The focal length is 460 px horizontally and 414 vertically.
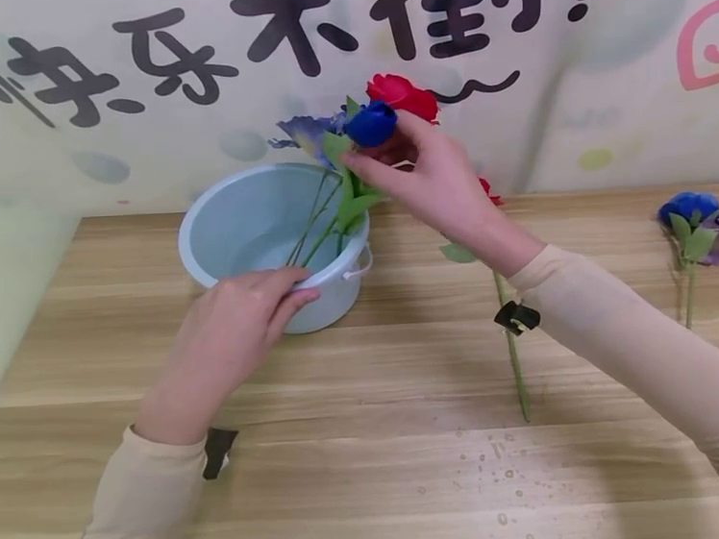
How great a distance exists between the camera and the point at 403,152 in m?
0.40

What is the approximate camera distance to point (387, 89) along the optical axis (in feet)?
1.34

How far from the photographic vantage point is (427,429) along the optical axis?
1.669 feet

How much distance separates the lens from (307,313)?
57.5cm

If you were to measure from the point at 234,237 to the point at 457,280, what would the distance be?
295mm

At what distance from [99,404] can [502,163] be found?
0.59 meters

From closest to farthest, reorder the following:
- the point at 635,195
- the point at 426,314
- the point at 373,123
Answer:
the point at 373,123 < the point at 426,314 < the point at 635,195

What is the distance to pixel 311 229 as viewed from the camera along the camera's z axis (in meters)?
0.53

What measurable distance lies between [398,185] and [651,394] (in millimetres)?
249

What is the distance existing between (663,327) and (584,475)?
247 millimetres

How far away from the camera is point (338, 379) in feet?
1.80

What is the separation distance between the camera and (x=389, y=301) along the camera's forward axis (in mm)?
610

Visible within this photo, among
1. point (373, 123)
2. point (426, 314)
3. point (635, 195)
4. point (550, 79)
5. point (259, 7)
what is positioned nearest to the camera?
point (373, 123)

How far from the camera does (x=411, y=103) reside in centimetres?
39.7

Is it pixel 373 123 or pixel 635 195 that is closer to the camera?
pixel 373 123

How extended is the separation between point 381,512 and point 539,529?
152mm

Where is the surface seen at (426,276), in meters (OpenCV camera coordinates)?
(0.092, 0.010, 0.628)

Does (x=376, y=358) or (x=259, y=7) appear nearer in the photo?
(x=259, y=7)

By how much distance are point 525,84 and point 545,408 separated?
400 millimetres

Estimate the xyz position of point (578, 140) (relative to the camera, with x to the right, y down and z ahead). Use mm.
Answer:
(296, -192, 585)

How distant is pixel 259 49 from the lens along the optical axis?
1.494 ft

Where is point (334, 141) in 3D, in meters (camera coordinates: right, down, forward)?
(-0.026, -0.147, 0.470)
